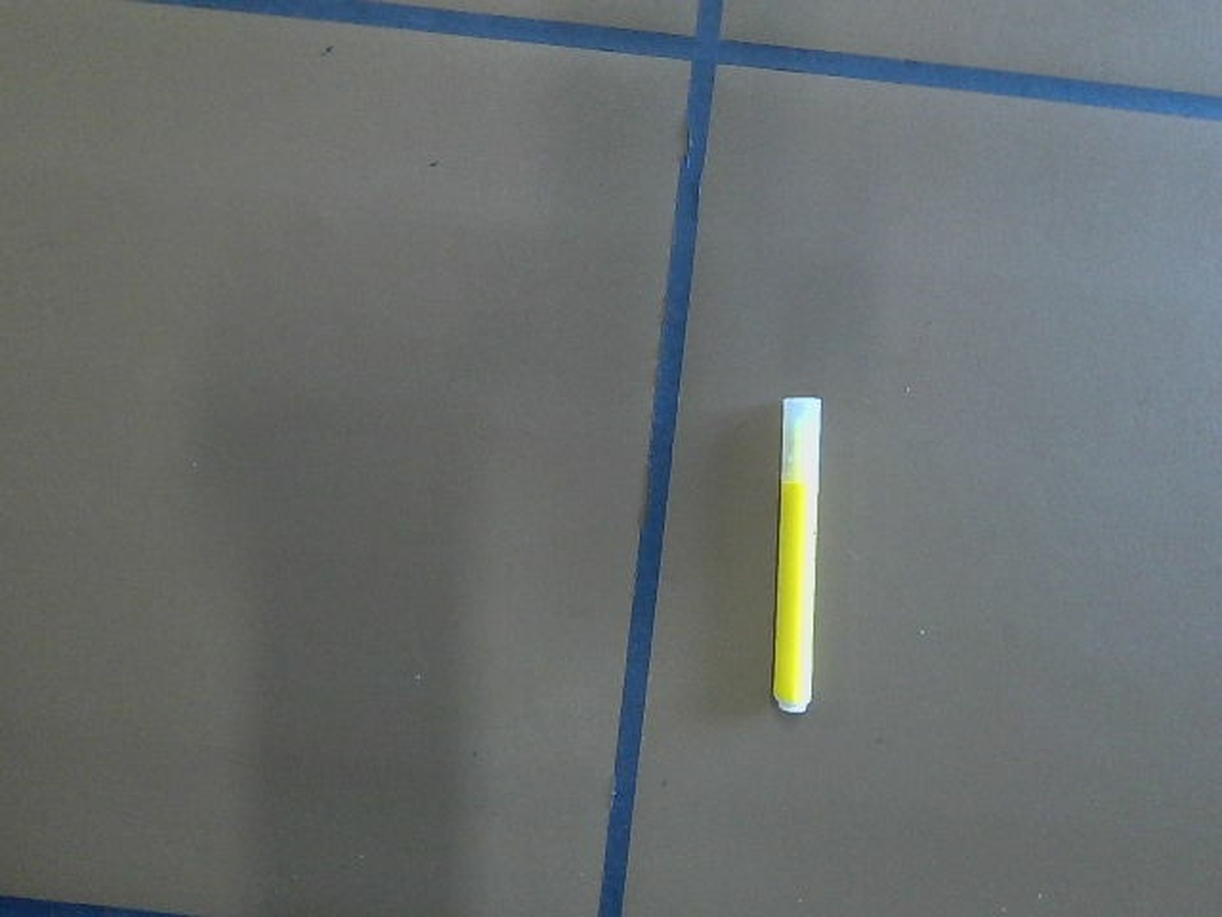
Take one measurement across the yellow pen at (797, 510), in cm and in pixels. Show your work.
True size: about 13.2 cm
Endpoints: (792, 711), (801, 398)
Size in pixels = sqrt((801 - 792)^2 + (711 - 398)^2) = 313 px
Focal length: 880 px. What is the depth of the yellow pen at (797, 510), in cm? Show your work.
Distance from the camera = focal length * true size / size in pixels = 880 * 13.2 / 313 = 37.1 cm
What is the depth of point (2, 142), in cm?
37.1
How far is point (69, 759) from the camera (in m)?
0.377
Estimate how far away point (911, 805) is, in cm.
38.3
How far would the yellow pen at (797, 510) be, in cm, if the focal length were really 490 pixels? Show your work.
Distance from the camera = focal length * true size / size in pixels = 490 * 13.2 / 313 = 20.7 cm
